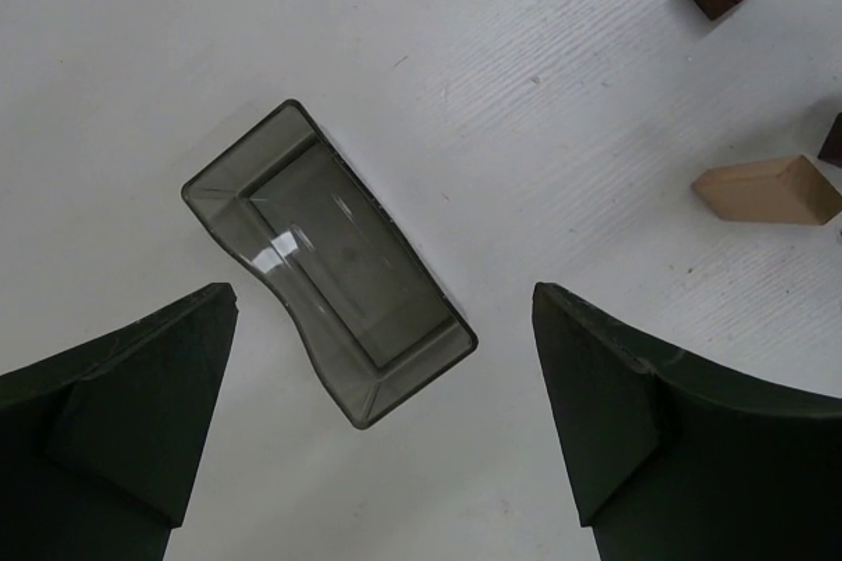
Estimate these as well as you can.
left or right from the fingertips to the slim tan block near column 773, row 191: Right
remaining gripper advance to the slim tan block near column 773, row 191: 9 centimeters
